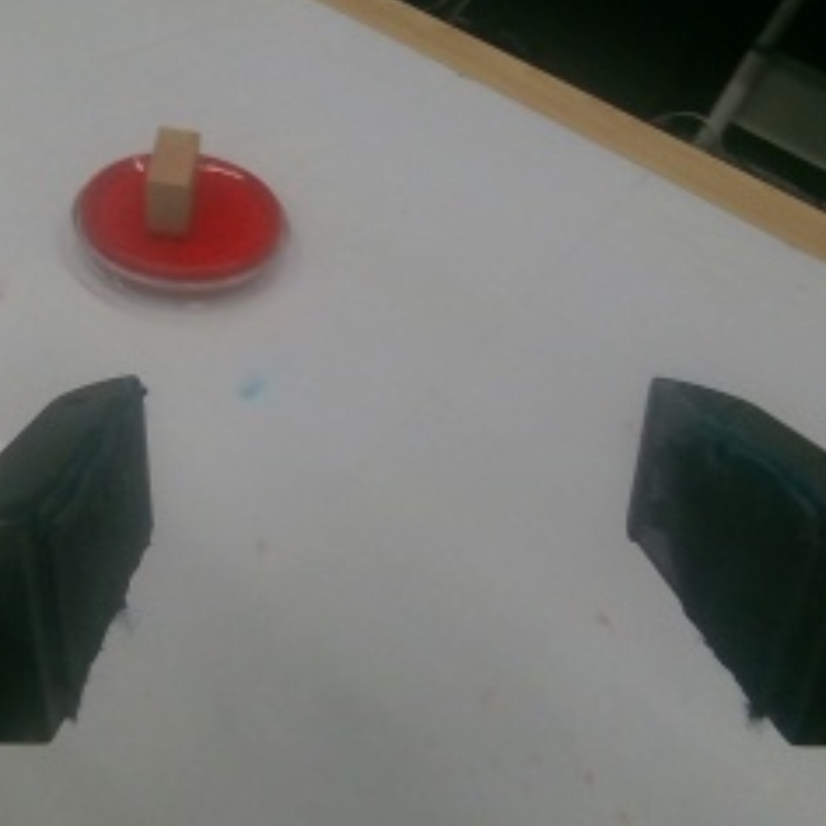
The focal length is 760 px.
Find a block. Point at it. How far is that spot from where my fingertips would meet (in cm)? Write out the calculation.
Where the fingertips would meet: pixel (390, 464), depth ≈ 11.2 cm
Block: pixel (173, 180), depth ≈ 26.1 cm
Ahead = object depth − fingertip depth = 26.1 − 11.2 = 14.9 cm
Right of the fingertips ≈ -6.3 cm
Down from the fingertips ≈ -8.7 cm
Straight-line distance = √(ahead² + right² + down²) = √(14.9² + (-6.3)² + (-8.7)²) = 18.4 cm
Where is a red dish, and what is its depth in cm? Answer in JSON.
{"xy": [236, 222], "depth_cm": 28.9}
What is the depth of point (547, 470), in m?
0.254
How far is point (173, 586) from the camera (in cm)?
20.4
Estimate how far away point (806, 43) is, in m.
1.354
